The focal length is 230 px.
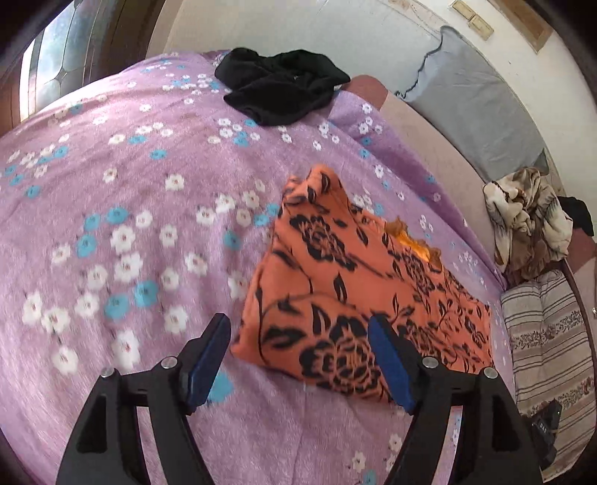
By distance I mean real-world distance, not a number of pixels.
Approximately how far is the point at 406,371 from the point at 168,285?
16.6 cm

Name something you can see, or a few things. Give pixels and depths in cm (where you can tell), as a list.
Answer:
- striped cushion (549, 343)
- crumpled black garment (280, 89): 37.4 cm
- grey mattress (477, 108)
- purple flowered bedspread (130, 208): 17.1 cm

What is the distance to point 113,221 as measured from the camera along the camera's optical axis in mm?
155

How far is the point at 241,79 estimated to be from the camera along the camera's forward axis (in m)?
0.353

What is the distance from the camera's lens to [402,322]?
0.223m

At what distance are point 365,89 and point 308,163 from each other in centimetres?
31.7

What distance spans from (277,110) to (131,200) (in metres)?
0.350

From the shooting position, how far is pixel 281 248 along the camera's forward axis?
0.196m

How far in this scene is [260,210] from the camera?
10.04 inches

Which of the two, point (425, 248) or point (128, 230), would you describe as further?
point (425, 248)

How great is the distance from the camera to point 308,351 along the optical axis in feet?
0.514

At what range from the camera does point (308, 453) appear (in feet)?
0.418

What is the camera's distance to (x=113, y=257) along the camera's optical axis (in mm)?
141

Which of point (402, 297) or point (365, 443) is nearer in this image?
point (365, 443)

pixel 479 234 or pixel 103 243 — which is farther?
pixel 479 234

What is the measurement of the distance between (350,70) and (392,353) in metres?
0.834

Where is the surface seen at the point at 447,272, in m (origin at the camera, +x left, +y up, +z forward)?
(-0.308, -0.033, 0.397)

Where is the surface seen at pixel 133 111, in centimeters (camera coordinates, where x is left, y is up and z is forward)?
(26.6, 23.4, 24.2)
